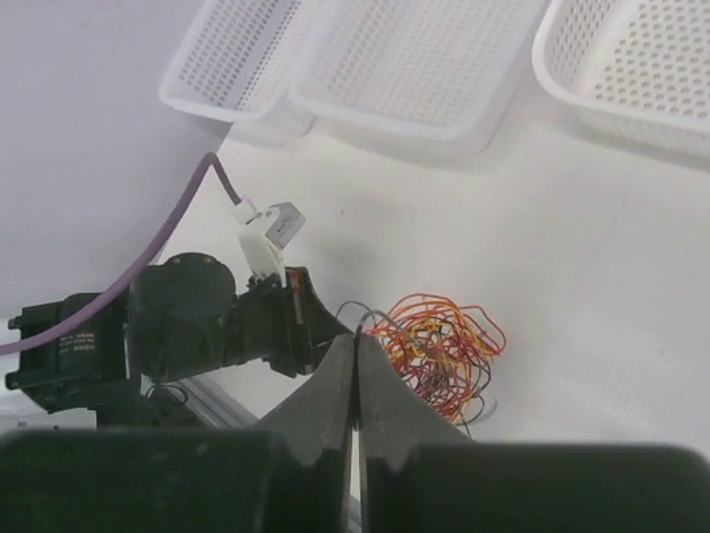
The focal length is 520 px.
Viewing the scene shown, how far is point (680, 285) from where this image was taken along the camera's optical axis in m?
0.443

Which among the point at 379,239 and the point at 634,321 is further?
the point at 379,239

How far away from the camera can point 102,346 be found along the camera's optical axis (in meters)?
0.364

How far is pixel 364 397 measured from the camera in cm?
9.4

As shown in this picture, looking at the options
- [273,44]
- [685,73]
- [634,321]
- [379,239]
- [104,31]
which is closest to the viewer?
[634,321]

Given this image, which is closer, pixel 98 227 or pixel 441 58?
pixel 441 58

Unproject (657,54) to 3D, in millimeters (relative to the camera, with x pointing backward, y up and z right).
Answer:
(-514, 211, 303)

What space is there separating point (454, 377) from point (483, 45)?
411 millimetres

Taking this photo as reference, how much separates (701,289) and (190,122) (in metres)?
0.762

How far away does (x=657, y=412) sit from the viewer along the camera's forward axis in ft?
1.358

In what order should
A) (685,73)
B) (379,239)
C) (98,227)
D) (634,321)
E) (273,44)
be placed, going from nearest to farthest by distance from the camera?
1. (634,321)
2. (685,73)
3. (379,239)
4. (98,227)
5. (273,44)

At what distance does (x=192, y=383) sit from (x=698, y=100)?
0.654 metres

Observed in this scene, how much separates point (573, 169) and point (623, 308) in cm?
15.6

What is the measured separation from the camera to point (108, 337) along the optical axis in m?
0.372

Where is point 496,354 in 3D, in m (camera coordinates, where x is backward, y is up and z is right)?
(-0.499, -0.085, 0.140)

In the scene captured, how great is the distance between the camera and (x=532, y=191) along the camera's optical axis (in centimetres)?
54.3

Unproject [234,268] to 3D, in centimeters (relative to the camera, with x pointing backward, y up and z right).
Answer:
(-71.4, -0.2, -16.5)

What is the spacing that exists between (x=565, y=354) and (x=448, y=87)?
0.359 meters

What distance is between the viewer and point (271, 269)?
0.454 metres

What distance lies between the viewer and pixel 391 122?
1.768ft

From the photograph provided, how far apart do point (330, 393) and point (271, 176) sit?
2.226 ft

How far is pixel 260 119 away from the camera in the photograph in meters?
0.641

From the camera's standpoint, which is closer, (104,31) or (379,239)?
(379,239)
